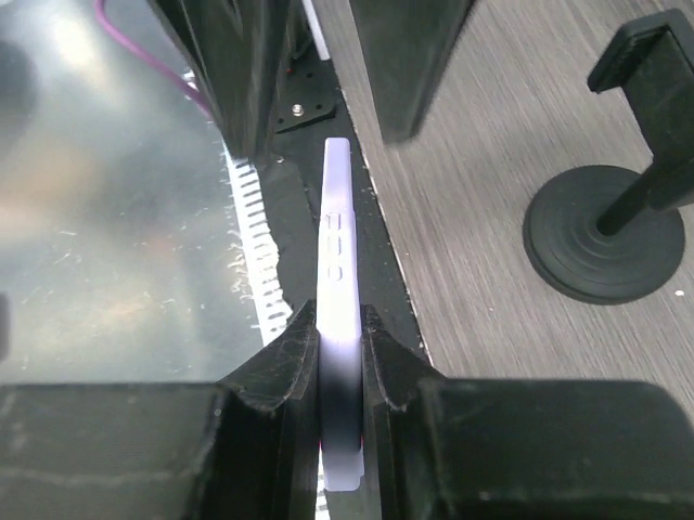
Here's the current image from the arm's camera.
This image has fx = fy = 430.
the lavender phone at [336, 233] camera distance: 14.2 centimetres
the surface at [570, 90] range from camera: 36.8 centimetres
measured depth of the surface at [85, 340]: 39.2 centimetres
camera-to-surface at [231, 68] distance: 11.4 centimetres
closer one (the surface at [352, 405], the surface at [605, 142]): The surface at [352, 405]
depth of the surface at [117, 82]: 47.8 centimetres
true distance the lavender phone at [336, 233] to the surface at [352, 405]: 5.9 centimetres
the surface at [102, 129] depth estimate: 46.2 centimetres
